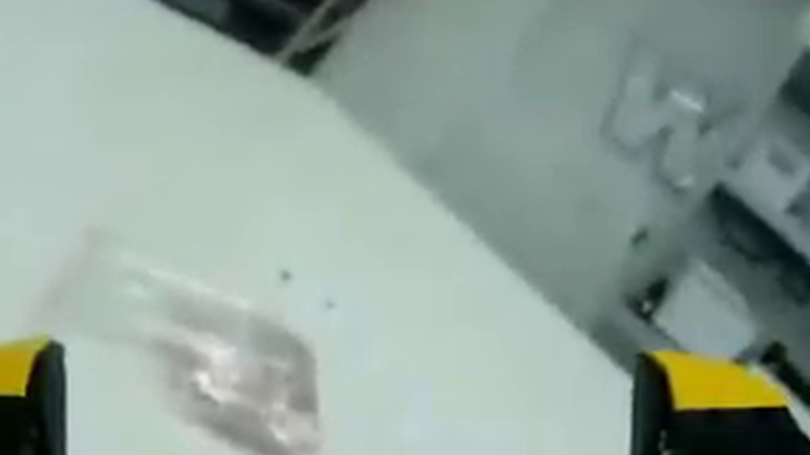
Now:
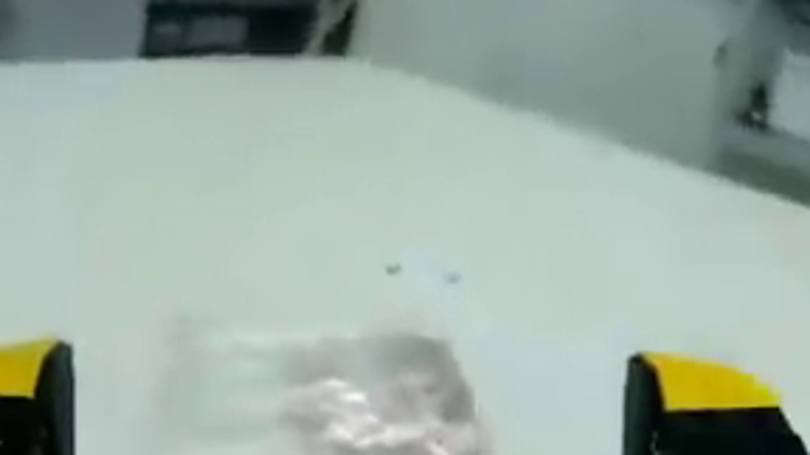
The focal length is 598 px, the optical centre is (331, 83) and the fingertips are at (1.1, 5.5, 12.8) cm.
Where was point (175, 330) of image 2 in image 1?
[87, 234]
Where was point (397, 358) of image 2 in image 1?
[270, 343]
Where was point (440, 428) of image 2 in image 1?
[284, 413]
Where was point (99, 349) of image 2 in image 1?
[21, 223]
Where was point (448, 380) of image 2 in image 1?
[304, 379]
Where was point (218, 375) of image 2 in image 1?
[113, 287]
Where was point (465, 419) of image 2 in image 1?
[308, 415]
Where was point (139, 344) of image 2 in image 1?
[56, 232]
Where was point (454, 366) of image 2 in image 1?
[312, 371]
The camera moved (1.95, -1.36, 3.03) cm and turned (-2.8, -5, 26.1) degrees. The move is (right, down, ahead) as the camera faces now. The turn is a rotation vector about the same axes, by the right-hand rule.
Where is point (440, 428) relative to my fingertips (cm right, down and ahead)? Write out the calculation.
In image 1: (284, 413)
Lens distortion: too large to triangulate
Depth: about 19.4 cm
Right of the camera: about 4.0 cm
Down from the camera: about 12.9 cm
Offset = (right, down, depth) - fingertips = (4.0, 12.9, 19.4) - (1.1, 5.5, 12.8) = (2.9, 7.4, 6.6) cm
Is that point where the fingertips would close? no
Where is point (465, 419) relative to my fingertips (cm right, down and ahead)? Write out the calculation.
In image 1: (308, 415)
Lens distortion: too large to triangulate
Depth: about 19.9 cm
Right of the camera: about 5.1 cm
Down from the camera: about 12.9 cm
Offset = (right, down, depth) - fingertips = (5.1, 12.9, 19.9) - (1.1, 5.5, 12.8) = (4.0, 7.4, 7.1) cm
Is that point where the fingertips would close? no
